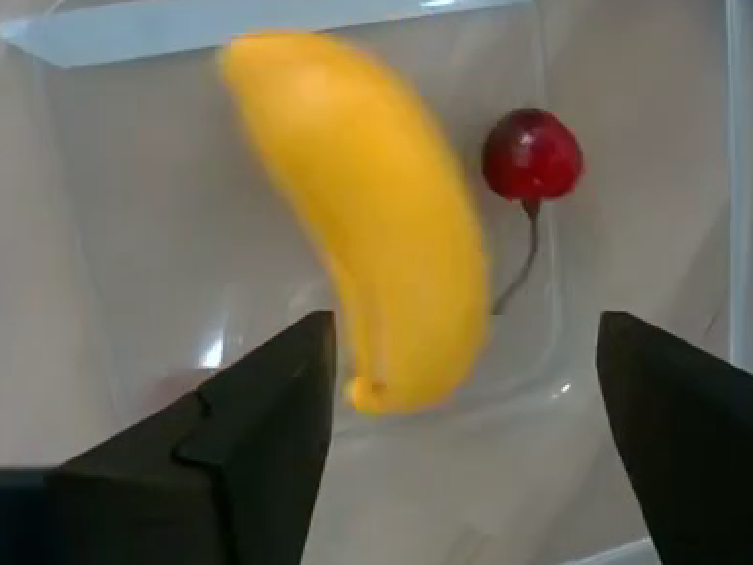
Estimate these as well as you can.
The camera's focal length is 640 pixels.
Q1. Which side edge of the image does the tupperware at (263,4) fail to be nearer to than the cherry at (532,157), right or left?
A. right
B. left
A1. A

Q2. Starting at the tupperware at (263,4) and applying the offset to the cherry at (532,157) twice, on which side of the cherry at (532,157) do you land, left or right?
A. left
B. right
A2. B

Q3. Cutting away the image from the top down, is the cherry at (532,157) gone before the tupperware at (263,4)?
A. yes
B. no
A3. B

